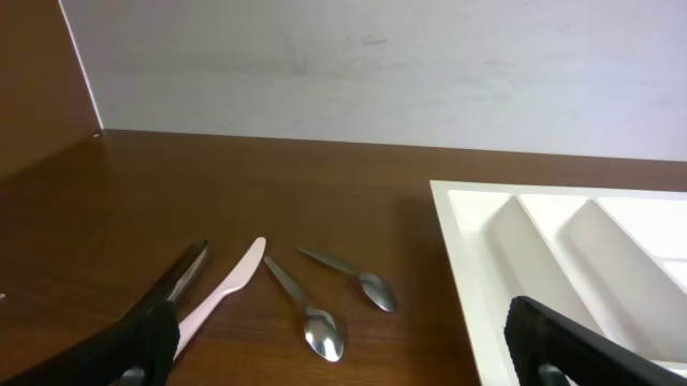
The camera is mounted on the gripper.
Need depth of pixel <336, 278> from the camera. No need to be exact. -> 34 centimetres
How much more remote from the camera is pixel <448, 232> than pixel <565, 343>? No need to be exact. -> 26 centimetres
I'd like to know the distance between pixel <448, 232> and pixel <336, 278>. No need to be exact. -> 12 centimetres
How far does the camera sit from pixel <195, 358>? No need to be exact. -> 26 centimetres
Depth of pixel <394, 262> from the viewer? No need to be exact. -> 36 centimetres
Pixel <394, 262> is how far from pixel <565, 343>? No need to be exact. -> 29 centimetres
